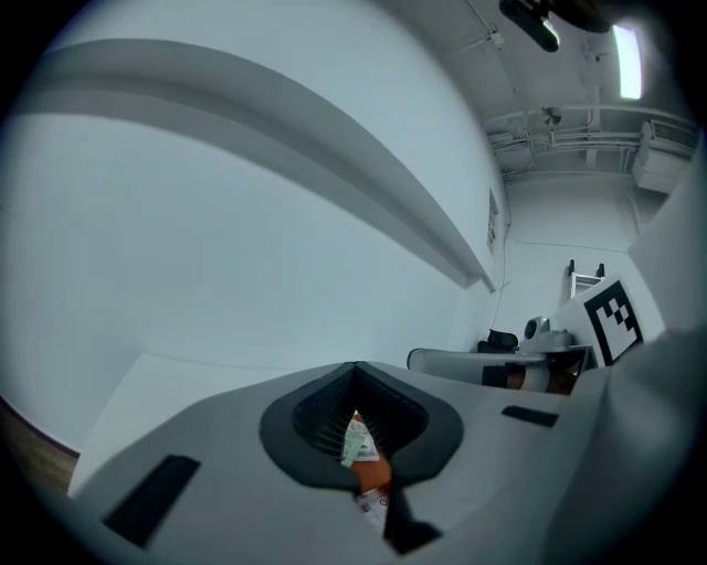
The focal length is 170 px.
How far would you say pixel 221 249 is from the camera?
1.150ft

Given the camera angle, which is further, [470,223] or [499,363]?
[470,223]

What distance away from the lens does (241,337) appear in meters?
0.398

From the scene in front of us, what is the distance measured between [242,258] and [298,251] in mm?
158

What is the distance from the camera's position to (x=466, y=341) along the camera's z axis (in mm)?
1282

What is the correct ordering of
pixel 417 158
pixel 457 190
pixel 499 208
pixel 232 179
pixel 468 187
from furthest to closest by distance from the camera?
pixel 499 208 > pixel 468 187 > pixel 457 190 > pixel 417 158 > pixel 232 179

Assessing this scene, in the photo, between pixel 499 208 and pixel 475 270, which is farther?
pixel 499 208

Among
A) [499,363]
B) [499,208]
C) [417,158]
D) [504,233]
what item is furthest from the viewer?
[504,233]

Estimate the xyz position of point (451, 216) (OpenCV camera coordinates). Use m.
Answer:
(0.445, -0.301, 0.670)

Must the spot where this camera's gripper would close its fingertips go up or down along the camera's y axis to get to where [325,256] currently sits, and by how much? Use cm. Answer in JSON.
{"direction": "up", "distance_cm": 13.6}

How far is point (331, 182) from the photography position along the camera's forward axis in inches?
19.83

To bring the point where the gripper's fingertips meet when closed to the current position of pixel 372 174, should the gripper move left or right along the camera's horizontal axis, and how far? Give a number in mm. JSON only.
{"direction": "right", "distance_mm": 62}

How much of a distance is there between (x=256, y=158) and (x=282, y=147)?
0.284ft

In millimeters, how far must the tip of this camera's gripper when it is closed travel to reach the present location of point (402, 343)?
807

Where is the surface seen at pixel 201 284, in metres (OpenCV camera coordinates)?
(-0.378, 0.004, 0.329)

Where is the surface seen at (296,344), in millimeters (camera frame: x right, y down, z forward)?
(-182, 199, 498)

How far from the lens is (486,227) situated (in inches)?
42.41

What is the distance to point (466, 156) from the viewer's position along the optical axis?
2.564ft

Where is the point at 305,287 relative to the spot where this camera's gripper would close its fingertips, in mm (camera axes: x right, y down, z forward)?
(-156, -38, 387)

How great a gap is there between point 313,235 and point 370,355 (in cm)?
54.9

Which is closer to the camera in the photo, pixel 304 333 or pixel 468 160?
pixel 304 333

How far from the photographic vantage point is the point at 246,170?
0.351 meters

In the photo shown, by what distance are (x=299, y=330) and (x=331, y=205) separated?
41.6 cm

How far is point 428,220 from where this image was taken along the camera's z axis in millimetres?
746

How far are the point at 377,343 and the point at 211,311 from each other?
0.627 metres

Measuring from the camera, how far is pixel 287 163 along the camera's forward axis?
0.412m

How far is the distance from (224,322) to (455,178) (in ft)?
3.645
